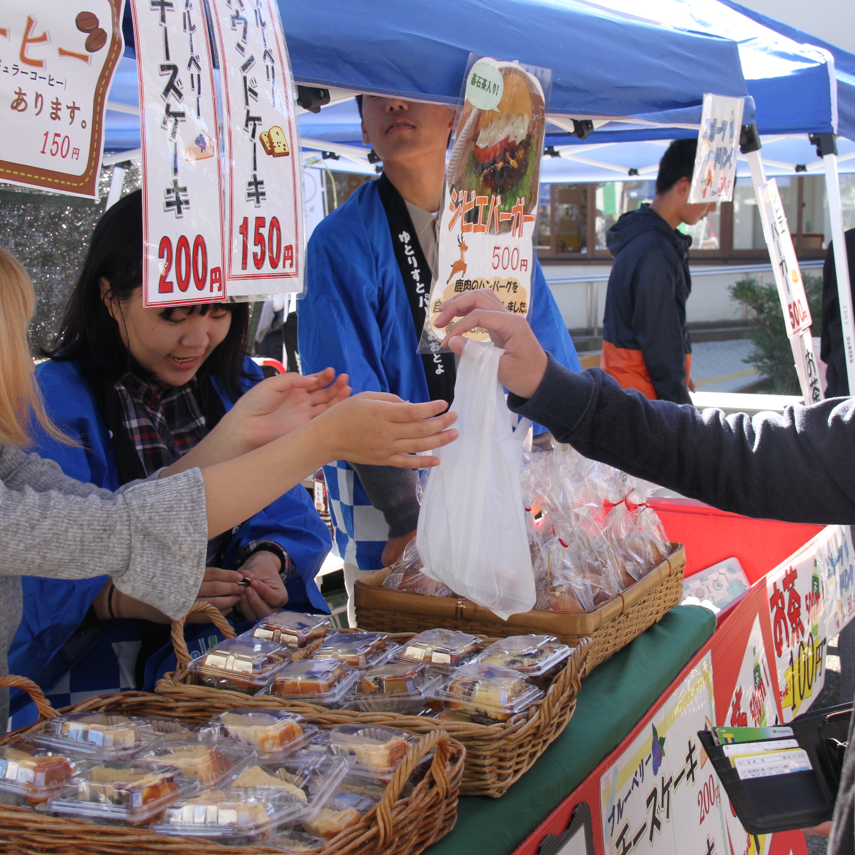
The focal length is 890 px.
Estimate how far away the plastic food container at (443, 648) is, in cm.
148.8
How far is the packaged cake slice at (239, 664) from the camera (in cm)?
143.2
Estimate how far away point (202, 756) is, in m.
1.155
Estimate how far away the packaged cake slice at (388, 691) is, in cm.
138.9
